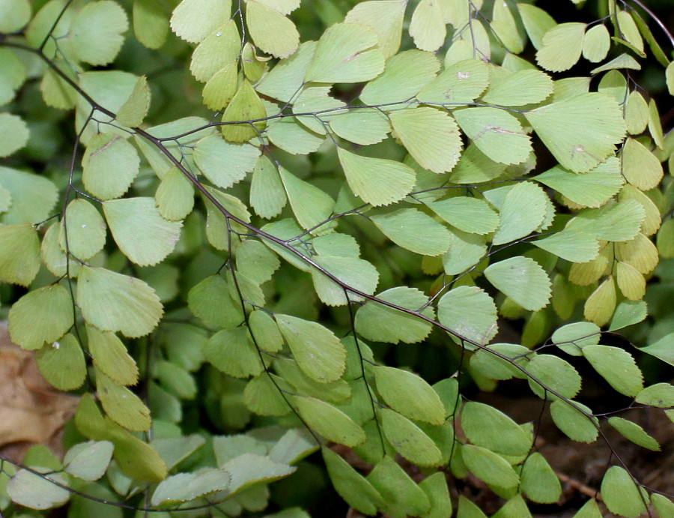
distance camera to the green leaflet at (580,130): 16 cm
